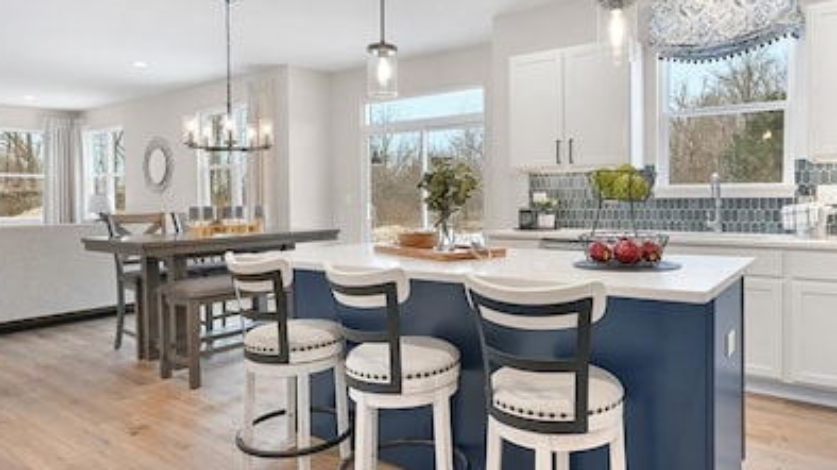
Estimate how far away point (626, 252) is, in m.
2.21
